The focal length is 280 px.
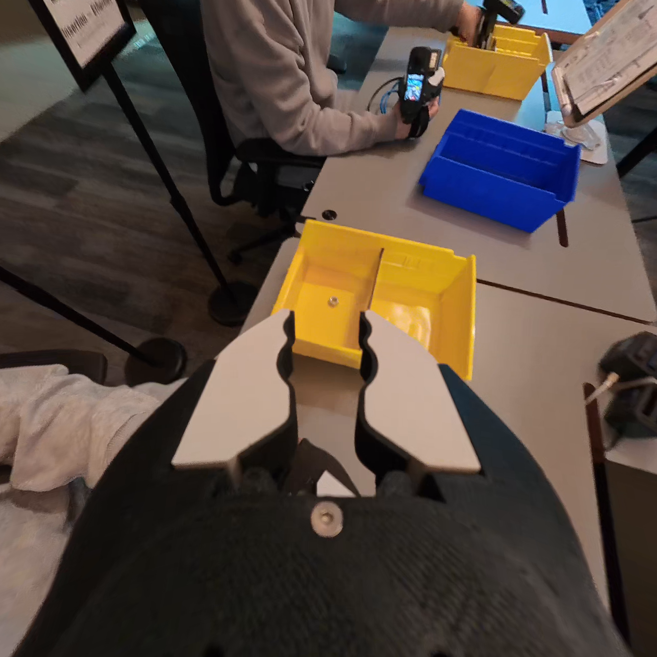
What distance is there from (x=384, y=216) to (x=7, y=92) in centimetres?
324.1

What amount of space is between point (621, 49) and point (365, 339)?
1.042m

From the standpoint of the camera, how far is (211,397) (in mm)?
80

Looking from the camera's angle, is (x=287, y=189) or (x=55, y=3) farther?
(x=287, y=189)

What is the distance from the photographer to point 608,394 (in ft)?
1.490

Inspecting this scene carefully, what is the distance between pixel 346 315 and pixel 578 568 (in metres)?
0.453

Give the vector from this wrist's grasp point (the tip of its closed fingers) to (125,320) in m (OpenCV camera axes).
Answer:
(-0.938, -0.030, 1.127)

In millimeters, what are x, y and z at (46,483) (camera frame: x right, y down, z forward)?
(-305, 168, 298)

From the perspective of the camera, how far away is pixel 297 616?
40 mm

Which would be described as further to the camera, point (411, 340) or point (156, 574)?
point (411, 340)

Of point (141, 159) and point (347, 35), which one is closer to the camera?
point (141, 159)

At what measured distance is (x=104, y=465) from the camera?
30.6cm

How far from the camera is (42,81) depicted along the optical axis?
6.955 feet

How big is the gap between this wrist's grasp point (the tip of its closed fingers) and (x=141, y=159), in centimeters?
228.6

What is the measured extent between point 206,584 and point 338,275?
513 mm

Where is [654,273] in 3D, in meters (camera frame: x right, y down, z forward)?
(1.847, -0.313, 1.562)

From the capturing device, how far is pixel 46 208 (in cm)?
154.7

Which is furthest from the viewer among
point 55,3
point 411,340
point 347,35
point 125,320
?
point 347,35

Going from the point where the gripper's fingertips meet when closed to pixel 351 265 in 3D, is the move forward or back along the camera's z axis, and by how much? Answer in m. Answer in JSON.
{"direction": "forward", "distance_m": 0.372}

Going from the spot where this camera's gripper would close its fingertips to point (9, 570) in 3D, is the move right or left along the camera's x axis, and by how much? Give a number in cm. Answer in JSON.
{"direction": "left", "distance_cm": 33.3}

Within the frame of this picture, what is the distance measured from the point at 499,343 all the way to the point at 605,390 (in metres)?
0.173

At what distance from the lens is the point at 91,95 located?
81.14 inches

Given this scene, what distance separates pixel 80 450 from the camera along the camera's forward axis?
0.310 m

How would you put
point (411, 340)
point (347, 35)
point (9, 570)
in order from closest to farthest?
point (411, 340)
point (9, 570)
point (347, 35)

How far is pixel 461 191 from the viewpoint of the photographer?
0.610m

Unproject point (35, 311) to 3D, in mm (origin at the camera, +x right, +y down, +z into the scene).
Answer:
(-1355, -80, 1274)

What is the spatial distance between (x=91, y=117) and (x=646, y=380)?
3.082 m
